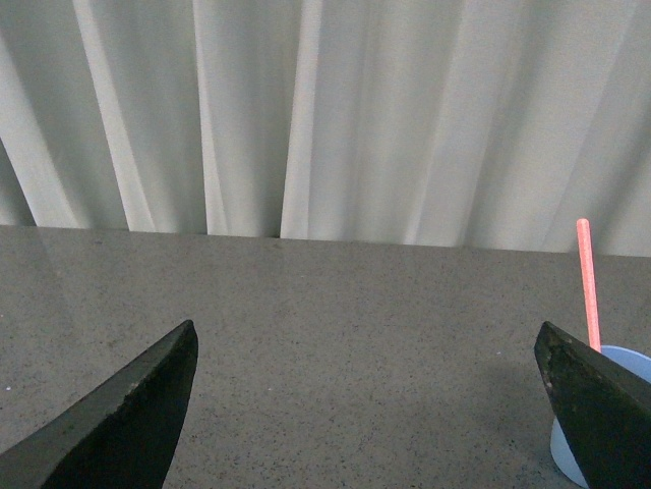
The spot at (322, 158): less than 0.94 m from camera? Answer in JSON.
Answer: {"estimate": true}
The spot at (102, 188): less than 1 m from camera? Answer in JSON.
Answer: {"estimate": true}
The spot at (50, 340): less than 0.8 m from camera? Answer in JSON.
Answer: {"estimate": true}
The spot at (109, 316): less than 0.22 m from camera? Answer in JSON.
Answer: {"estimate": false}
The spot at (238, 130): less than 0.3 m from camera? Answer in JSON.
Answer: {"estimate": false}
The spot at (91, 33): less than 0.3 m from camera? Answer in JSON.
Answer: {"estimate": false}
